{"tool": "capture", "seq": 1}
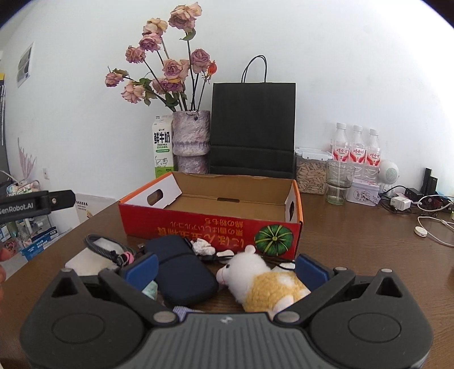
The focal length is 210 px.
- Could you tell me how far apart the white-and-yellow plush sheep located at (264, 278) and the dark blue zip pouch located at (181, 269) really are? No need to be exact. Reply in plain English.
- Straight line: 4 inches.
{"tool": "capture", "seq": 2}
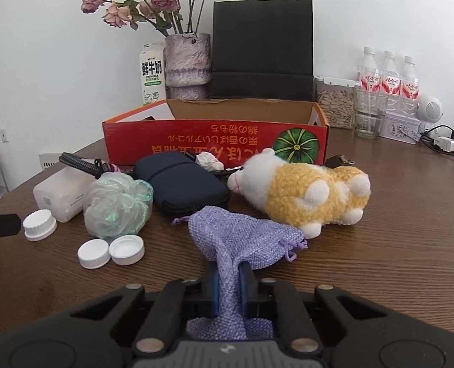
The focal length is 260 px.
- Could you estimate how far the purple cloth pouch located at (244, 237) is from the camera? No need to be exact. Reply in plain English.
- Estimated at 6 inches.
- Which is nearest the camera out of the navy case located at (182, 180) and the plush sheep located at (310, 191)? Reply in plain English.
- The plush sheep is the nearer one.
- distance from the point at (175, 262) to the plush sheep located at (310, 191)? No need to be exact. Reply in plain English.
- Close to 4 inches.
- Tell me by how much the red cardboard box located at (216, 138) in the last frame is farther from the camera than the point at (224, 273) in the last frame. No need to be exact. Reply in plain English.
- I'd say 8 inches.
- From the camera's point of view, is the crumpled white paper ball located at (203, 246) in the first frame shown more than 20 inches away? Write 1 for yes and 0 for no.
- 0
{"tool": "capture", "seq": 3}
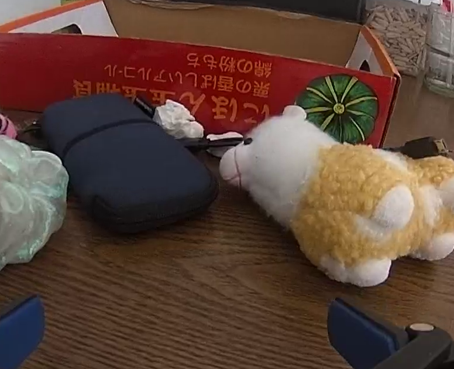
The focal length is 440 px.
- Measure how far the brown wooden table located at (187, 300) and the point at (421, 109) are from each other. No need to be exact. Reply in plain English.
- Best guess: 15 inches.
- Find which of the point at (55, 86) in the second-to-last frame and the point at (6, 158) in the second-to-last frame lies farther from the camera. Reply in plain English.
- The point at (6, 158) in the second-to-last frame sits farther back.
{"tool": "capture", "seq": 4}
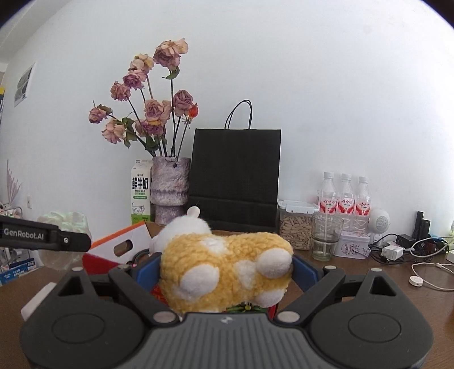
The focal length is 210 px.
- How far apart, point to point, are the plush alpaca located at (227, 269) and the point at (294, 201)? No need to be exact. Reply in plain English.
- It's about 22 inches.
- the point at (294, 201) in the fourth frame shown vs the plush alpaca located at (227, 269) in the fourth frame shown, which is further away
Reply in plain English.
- The point at (294, 201) in the fourth frame shown is more distant.
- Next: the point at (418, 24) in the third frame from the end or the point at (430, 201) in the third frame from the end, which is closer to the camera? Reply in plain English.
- Pretty sure it's the point at (430, 201) in the third frame from the end.
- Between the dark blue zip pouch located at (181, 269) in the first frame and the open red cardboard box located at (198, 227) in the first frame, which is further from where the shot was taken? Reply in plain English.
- I think the open red cardboard box.
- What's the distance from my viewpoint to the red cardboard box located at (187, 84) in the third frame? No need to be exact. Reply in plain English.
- Approximately 12 inches.
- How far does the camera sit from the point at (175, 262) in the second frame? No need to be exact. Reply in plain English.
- Close to 8 inches.
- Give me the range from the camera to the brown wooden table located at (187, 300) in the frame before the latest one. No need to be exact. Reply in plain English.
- Estimated at 7 inches.
